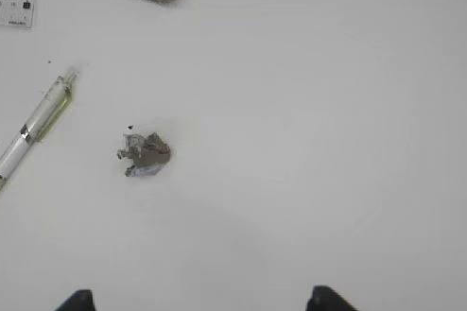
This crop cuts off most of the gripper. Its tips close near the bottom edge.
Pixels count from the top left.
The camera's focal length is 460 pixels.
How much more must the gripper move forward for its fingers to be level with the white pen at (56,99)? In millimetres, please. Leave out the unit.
249

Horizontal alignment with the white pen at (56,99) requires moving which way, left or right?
left

